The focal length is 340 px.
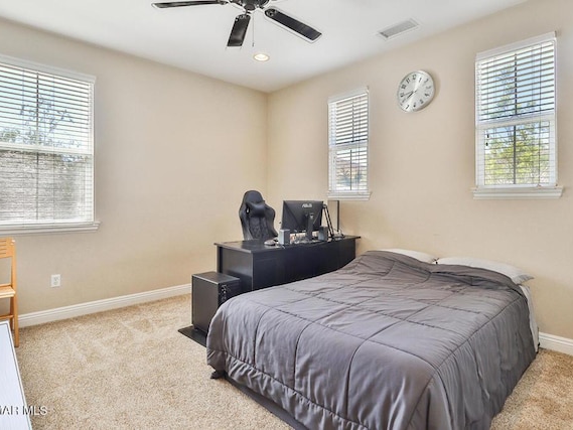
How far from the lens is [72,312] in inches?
139

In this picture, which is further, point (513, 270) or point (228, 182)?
point (228, 182)

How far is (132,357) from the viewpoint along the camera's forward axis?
264 cm

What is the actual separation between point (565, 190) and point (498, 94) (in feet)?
3.23

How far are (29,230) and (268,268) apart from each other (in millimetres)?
2266

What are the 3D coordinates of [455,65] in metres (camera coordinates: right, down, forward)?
(1.60, -1.41, 3.22)

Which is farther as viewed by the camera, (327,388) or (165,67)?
(165,67)

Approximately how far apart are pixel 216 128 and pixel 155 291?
2.21m

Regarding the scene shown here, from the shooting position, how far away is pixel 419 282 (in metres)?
2.74

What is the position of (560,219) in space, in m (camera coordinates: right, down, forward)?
(2.14, 0.03, 2.63)

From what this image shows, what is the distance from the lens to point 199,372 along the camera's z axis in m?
2.42

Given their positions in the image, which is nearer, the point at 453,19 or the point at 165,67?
the point at 453,19

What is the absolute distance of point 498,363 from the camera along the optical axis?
1.89m

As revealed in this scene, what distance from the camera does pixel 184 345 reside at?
285 cm

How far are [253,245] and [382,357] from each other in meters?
1.97

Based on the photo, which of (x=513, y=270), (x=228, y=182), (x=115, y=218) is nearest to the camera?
(x=513, y=270)

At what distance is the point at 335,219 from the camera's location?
4.27 meters

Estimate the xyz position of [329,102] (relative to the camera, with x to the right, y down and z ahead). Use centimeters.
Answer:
(55, -142, 433)

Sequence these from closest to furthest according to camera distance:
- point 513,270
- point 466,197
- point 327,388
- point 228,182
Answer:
point 327,388
point 513,270
point 466,197
point 228,182

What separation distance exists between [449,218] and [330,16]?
84.8 inches

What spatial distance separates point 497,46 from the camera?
116 inches

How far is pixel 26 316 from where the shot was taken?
3.28m

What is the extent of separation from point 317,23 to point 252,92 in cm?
202
